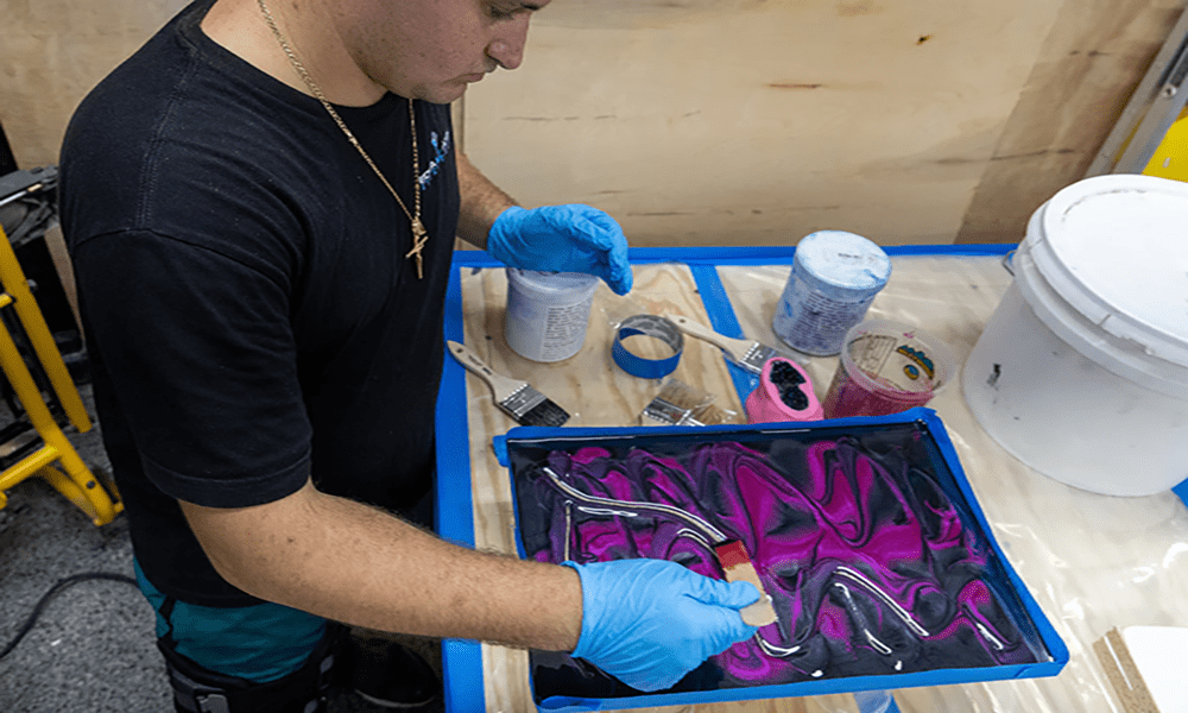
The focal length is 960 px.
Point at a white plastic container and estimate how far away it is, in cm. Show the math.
Pixel: (828, 290)
Edge pixels: (791, 347), (863, 238)
Apparent size = √((863 - 791)² + (347 - 238)²) = 131 px
Actual size ≈ 15.2 cm
Depth = focal length × actual size / apparent size = 960 × 15.2 / 131 = 111.4 cm
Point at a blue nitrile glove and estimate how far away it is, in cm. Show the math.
Pixel: (656, 619)
Edge pixels: (582, 619), (756, 629)
Apparent size = √((756 - 582)² + (629 - 619)²) = 174 px
Actual size ≈ 14.2 cm
Depth = focal length × actual size / apparent size = 960 × 14.2 / 174 = 78.3 cm
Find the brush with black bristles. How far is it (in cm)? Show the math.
Pixel: (732, 345)
Edge pixels: (664, 315), (801, 363)
Apparent size = √((801 - 664)² + (363 - 315)²) = 145 px
Actual size ≈ 17.2 cm
Depth = focal length × actual size / apparent size = 960 × 17.2 / 145 = 113.9 cm
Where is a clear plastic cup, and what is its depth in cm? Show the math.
Pixel: (888, 370)
Edge pixels: (826, 393), (950, 349)
Apparent size = √((950 - 826)² + (393 - 349)²) = 132 px
Actual size ≈ 14.9 cm
Depth = focal length × actual size / apparent size = 960 × 14.9 / 132 = 108.4 cm
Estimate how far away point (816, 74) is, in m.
1.248
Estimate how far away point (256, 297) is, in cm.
67.4
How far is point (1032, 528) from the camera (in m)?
1.018
